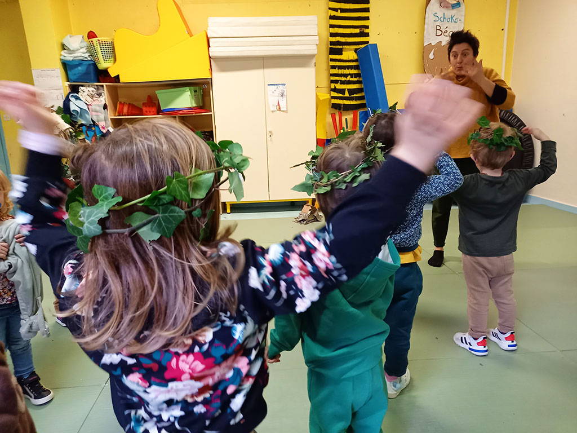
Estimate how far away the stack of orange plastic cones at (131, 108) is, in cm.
496.9
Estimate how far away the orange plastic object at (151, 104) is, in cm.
497.3
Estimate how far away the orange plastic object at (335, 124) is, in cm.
537.1
